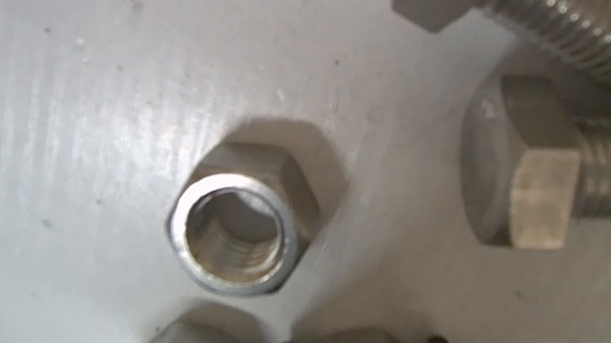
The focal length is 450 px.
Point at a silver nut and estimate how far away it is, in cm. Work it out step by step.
Location: (243, 219)
Edge pixels: (203, 286), (286, 151)
Apparent size = sqrt((286 - 203)^2 + (286 - 151)^2) = 158 px
Real size ≈ 2.8 cm
Distance = focal length * real size / apparent size = 450 * 2.8 / 158 = 8.0 cm
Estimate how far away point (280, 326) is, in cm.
9.8
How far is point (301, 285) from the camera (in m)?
0.096
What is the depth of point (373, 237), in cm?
9.2
